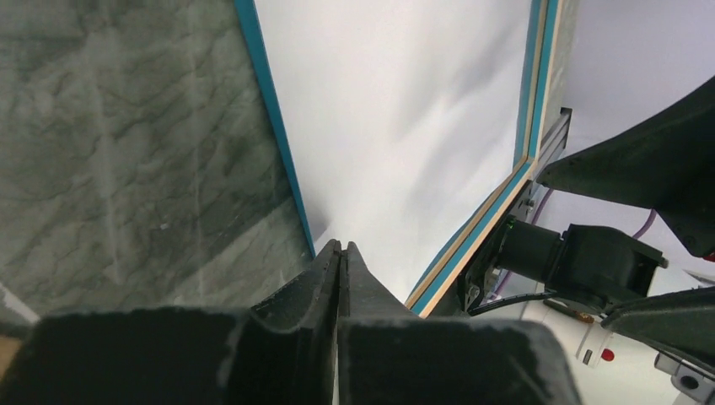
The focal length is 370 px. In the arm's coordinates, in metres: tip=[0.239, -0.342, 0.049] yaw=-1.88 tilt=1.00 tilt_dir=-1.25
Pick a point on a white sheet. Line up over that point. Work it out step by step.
White sheet: pixel (405, 126)
Where the gripper would land: (281, 223)
Gap right in the image ≈ 0.098 m
Gap up in the image ≈ 0.034 m
Image right, in the arm's axes = (cos(yaw), sin(yaw)) = (cos(-1.88), sin(-1.88)) = (-0.304, -0.953)
Image up, in the arm's axes = (-sin(yaw), cos(yaw)) = (0.953, -0.304)
Move = gap right × image right + gap up × image up = 0.098 × (-0.304, -0.953) + 0.034 × (0.953, -0.304) = (0.003, -0.104) m
New position = tip + move = (0.239, -0.342) + (0.003, -0.104) = (0.242, -0.446) m
Distance to move = √(0.003² + (-0.104)²) = 0.104 m
Lined up to begin with (within 0.02 m)? 0.104 ≥ 0.02, so no
